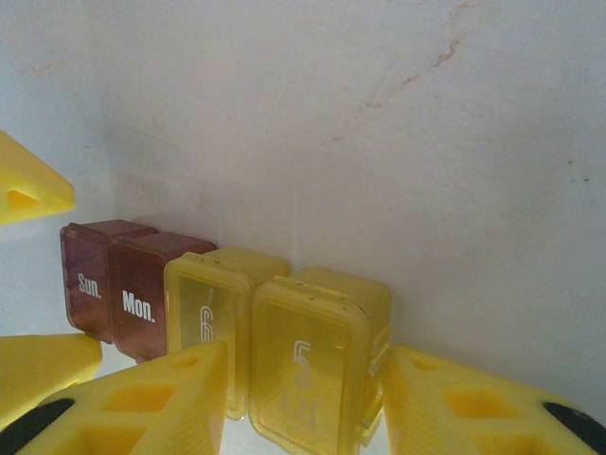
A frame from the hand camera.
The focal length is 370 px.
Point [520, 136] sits 75 millimetres from the camera.
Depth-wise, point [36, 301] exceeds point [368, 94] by 113 millimetres.
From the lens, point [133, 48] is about 132 millimetres away.
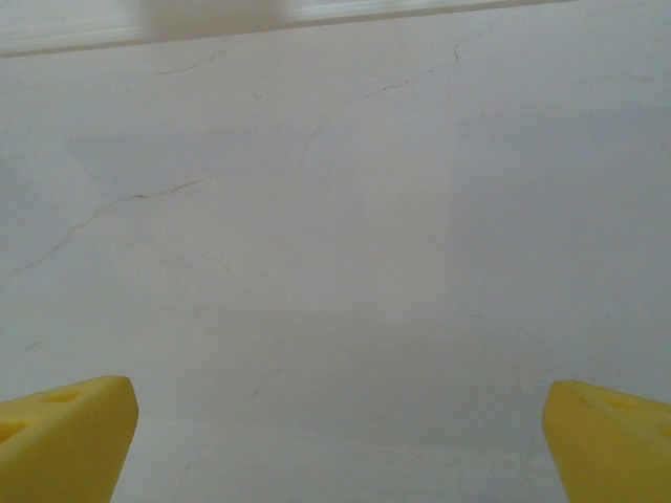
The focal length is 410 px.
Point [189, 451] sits 161 millimetres from the camera.
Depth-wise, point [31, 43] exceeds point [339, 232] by 243 millimetres.
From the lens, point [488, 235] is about 206 millimetres away.
